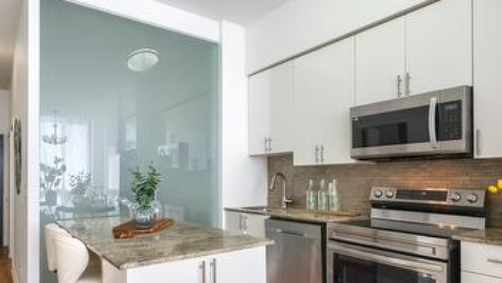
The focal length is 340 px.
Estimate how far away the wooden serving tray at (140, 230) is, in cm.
207.2
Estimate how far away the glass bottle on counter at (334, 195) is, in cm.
318.1
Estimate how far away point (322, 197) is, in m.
3.280
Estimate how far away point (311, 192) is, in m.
3.393
